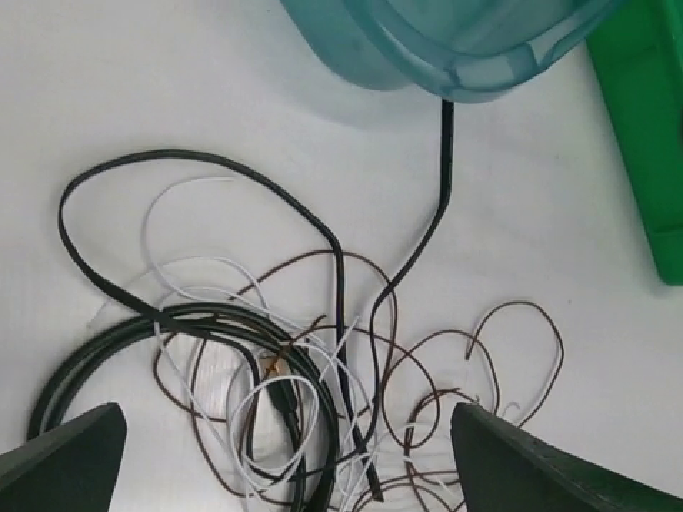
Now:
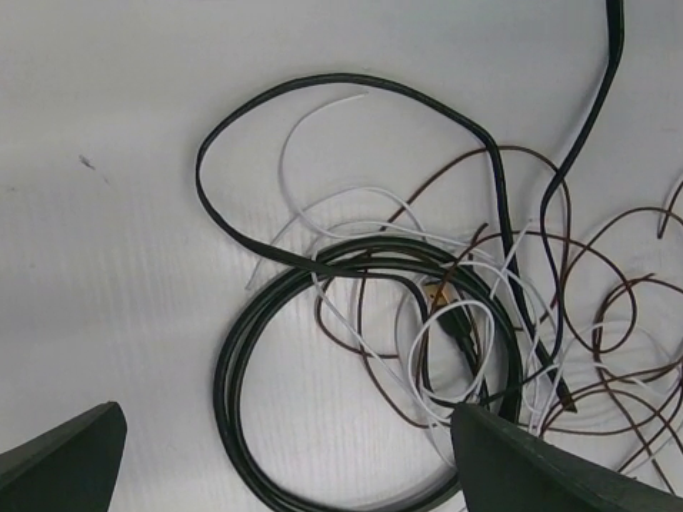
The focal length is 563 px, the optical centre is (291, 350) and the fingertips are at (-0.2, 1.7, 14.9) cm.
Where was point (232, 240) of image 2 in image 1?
[83, 276]
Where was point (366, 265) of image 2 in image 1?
[210, 327]
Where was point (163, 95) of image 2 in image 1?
[43, 128]
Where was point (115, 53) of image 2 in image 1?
[2, 78]
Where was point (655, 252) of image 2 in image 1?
[462, 370]
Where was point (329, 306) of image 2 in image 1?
[167, 359]
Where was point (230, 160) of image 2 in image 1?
[97, 204]
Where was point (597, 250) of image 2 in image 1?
[416, 358]
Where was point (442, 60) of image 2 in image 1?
[305, 169]
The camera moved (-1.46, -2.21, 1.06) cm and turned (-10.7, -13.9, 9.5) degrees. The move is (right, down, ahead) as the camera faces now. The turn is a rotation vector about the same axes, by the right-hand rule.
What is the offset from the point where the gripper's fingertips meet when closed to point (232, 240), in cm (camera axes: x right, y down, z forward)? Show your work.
Match in image 1: (83, 276)
Lens distortion: small
With the camera's turn undone = (83, 276) rotated by (10.7, 13.9, -9.5) degrees = (206, 197)
Parallax in y = 197 − 240 = -43 px
Pixels from centre = 197 − 350 = -153 px
Depth = (focal length × move down − pixels from centre × move ahead) ÷ parallax = (563 × (-2.21) − (-153) × 1.06) ÷ (-43) = (-1244.23 − (-162.18)) ÷ (-43) = -1082.05 ÷ (-43) = 25.2 cm
Right of the camera = (x − centre x) × depth ÷ focal length = (232 − 291) × 25.2 ÷ 563 = -2.6 cm
Down from the camera = (y − centre y) × depth ÷ focal length = (240 − 350) × 25.2 ÷ 563 = -4.9 cm
From the fingertips = (right, down, depth) − fingertips = (-2.6, -4.9, 25.2) − (-0.2, 1.7, 14.9) = (-2.4, -6.6, 10.3) cm
Between the fingers? no
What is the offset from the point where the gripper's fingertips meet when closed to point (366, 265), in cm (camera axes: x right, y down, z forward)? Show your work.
Match in image 1: (210, 327)
Lens distortion: small
With the camera's turn undone = (210, 327) rotated by (10.7, 13.9, -9.5) degrees = (335, 223)
Parallax in y = 223 − 265 = -42 px
Pixels from centre = 223 − 350 = -127 px
Depth = (focal length × move down − pixels from centre × move ahead) ÷ parallax = (563 × (-2.21) − (-127) × 1.06) ÷ (-42) = (-1244.23 − (-134.62)) ÷ (-42) = -1109.61 ÷ (-42) = 26.4 cm
Right of the camera = (x − centre x) × depth ÷ focal length = (366 − 291) × 26.4 ÷ 563 = 3.5 cm
Down from the camera = (y − centre y) × depth ÷ focal length = (265 − 350) × 26.4 ÷ 563 = -4.0 cm
From the fingertips = (right, down, depth) − fingertips = (3.5, -4.0, 26.4) − (-0.2, 1.7, 14.9) = (3.7, -5.7, 11.5) cm
Between the fingers? no
